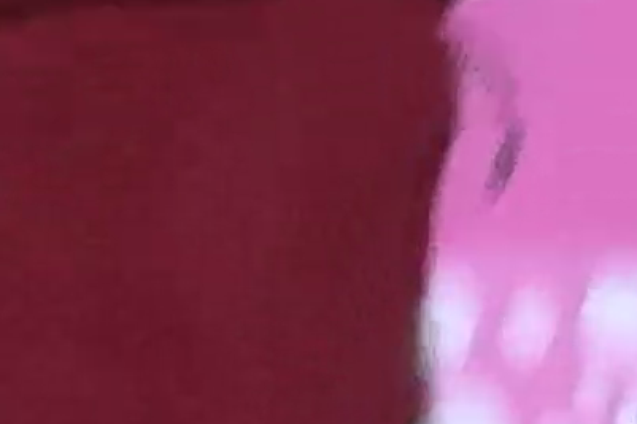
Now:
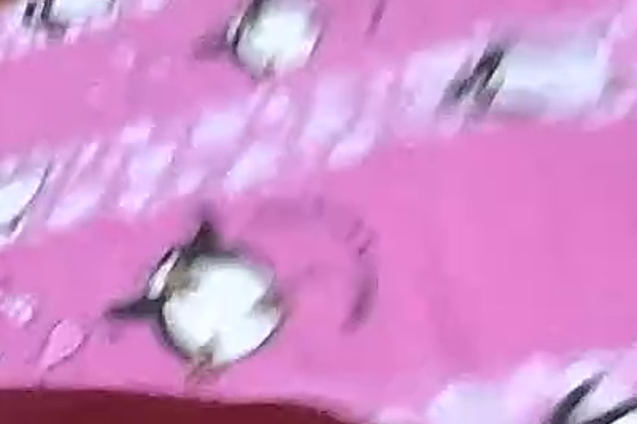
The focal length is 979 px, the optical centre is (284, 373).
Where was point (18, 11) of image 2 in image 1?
out of view
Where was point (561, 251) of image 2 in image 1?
out of view
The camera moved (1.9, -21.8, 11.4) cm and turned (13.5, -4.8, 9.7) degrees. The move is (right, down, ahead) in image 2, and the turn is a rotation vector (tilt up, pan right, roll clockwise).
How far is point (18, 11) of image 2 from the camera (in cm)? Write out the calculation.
In image 1: out of view, so can't triangulate
Depth by eye ≈ 43.2 cm
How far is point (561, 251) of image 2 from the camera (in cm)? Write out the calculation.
In image 1: out of view, so can't triangulate
Depth by eye ≈ 21.7 cm
